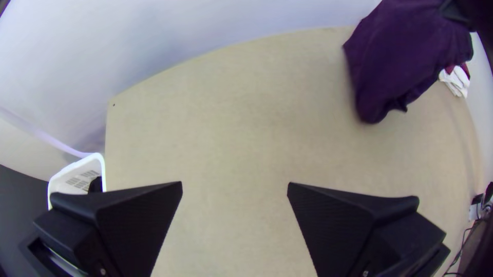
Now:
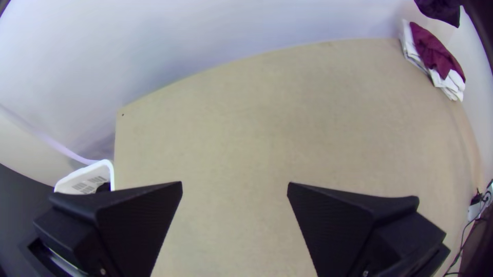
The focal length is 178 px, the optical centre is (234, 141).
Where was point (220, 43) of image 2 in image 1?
[216, 27]
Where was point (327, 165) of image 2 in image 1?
[331, 159]
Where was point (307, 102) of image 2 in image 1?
[310, 91]
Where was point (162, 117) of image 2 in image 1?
[154, 107]
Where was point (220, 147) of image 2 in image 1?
[216, 139]
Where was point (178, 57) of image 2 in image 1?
[172, 42]
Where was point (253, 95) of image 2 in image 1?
[252, 82]
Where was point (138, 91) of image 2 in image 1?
[130, 80]
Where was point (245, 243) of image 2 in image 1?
[244, 242]
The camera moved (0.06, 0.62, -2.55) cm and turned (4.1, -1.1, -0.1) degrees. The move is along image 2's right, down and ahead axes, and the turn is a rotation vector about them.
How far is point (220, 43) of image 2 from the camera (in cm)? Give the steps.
Same point in image 1: (216, 27)
Lens distortion: too large to triangulate
Depth by eye ≈ 41.9 cm
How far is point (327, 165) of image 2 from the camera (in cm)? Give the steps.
Same point in image 1: (331, 159)
Lens distortion: too large to triangulate
Depth by eye ≈ 26.7 cm
